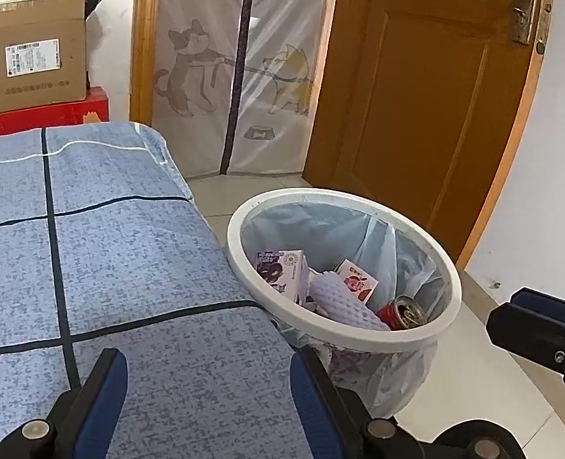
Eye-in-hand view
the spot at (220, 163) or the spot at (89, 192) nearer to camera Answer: Of the spot at (220, 163) and the spot at (89, 192), the camera is closer to the spot at (89, 192).
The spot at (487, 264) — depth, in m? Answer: The spot at (487, 264) lies at roughly 1.176 m from the camera.
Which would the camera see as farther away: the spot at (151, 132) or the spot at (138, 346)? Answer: Of the spot at (151, 132) and the spot at (138, 346), the more remote from the camera is the spot at (151, 132).
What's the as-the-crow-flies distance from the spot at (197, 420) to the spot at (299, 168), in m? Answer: In the real scene, the spot at (197, 420) and the spot at (299, 168) are separated by 1.682 m, point to point.
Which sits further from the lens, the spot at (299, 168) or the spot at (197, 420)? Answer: As for the spot at (197, 420) and the spot at (299, 168), the farther away is the spot at (299, 168).
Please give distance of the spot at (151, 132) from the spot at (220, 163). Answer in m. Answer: The 3D distance between the spot at (151, 132) and the spot at (220, 163) comes to 1.053 m.
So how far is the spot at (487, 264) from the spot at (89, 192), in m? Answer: The 3D distance between the spot at (487, 264) and the spot at (89, 192) comes to 1.244 m.
